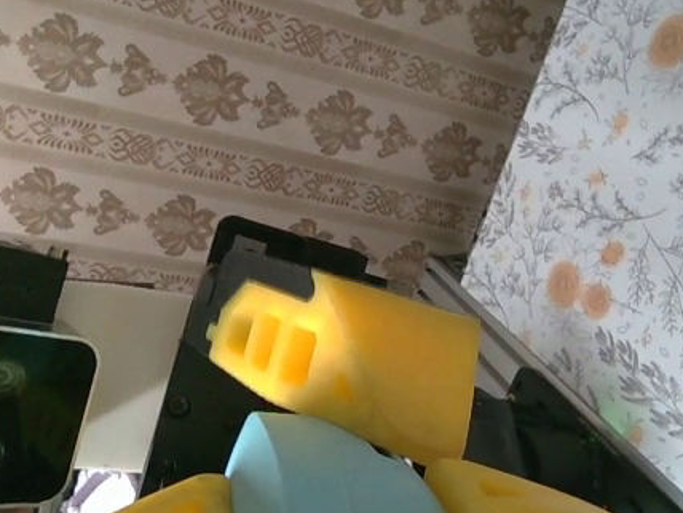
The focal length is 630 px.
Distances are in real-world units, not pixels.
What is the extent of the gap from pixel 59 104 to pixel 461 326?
0.55m

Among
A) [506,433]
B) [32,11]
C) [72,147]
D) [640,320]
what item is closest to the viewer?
[506,433]

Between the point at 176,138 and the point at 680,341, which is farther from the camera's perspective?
the point at 176,138

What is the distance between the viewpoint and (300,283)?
120mm

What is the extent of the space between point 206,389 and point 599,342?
40.3 centimetres

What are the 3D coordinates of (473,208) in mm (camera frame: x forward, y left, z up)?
(738, -154, 56)

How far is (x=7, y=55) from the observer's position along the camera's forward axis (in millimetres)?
536

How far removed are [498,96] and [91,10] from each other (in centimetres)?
42.3

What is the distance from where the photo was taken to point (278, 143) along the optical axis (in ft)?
2.10

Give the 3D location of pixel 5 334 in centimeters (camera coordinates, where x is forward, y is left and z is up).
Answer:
(13.4, 7.4, -1.7)

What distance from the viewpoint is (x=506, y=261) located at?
610mm

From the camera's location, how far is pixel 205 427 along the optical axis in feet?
0.53

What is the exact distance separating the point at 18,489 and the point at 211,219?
521mm

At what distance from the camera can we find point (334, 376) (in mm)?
107

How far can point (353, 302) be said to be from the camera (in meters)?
0.11

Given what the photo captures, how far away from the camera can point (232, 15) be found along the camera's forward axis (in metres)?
0.58

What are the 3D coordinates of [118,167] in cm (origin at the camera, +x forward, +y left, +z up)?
(60.2, 21.7, 8.7)

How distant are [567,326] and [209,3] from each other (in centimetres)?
42.6

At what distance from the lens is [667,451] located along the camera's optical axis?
418 mm

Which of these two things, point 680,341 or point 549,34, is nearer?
point 680,341

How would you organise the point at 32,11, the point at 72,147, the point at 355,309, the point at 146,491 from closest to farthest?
the point at 355,309 < the point at 146,491 < the point at 32,11 < the point at 72,147

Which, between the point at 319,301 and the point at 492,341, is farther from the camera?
the point at 492,341

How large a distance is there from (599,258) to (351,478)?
47.0cm
